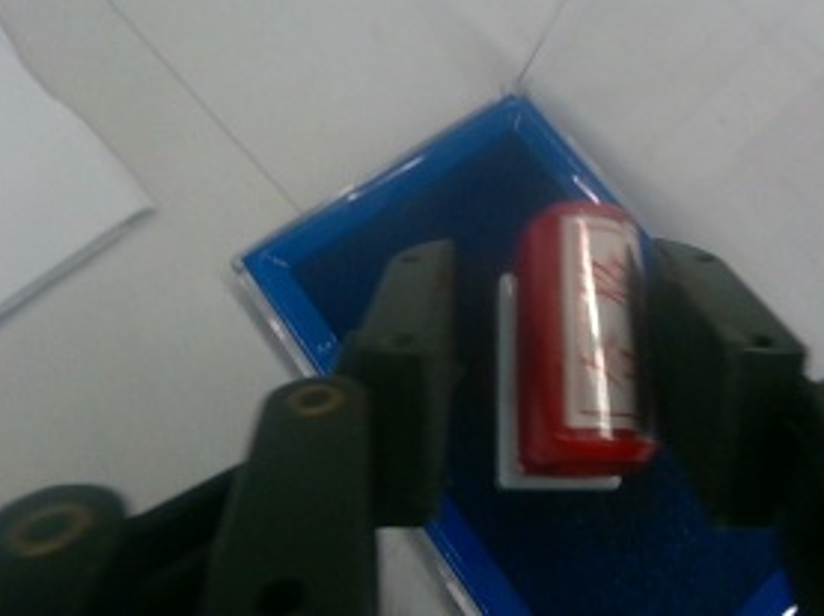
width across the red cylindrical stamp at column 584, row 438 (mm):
17
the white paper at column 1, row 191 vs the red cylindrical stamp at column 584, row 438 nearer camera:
red cylindrical stamp
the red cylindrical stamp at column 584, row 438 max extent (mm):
43
